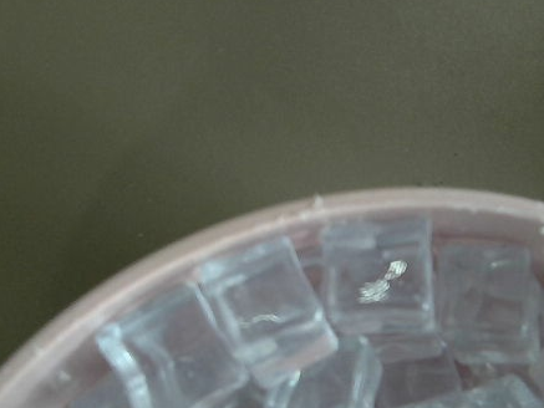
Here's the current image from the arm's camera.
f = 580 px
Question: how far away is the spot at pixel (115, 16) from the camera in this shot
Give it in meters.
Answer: The spot at pixel (115, 16) sits about 0.197 m away.

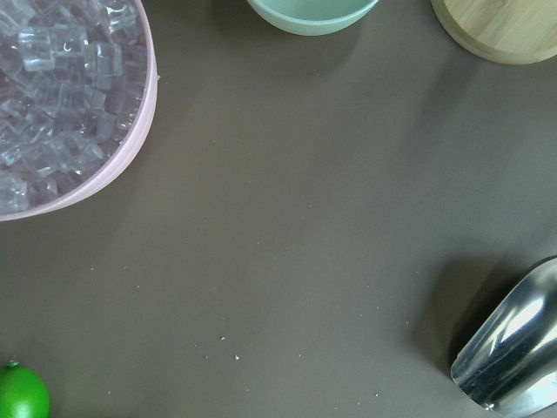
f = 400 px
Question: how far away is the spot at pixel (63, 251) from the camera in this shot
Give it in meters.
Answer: The spot at pixel (63, 251) sits about 0.341 m away.

